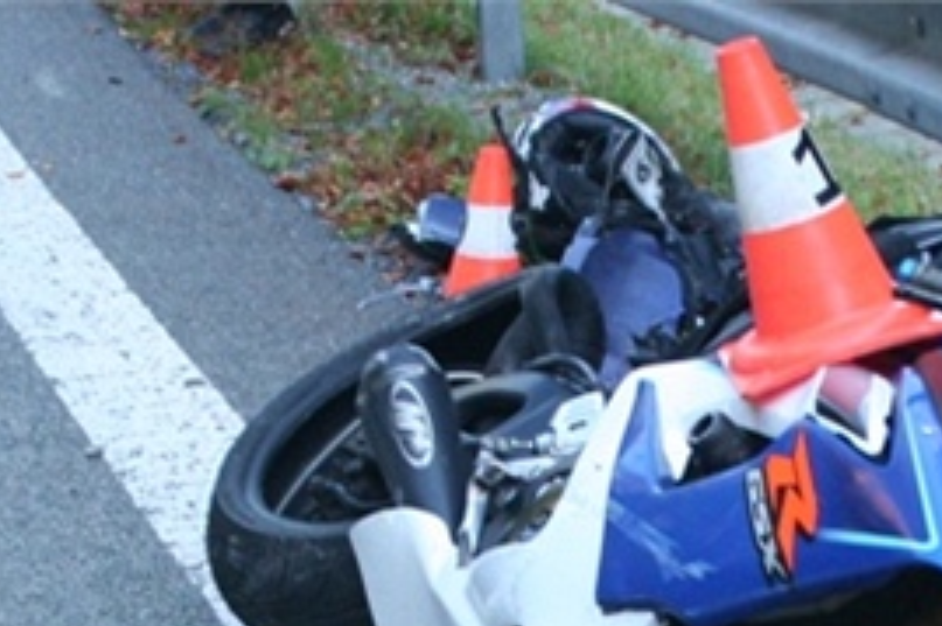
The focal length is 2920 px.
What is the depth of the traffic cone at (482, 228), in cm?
647.7
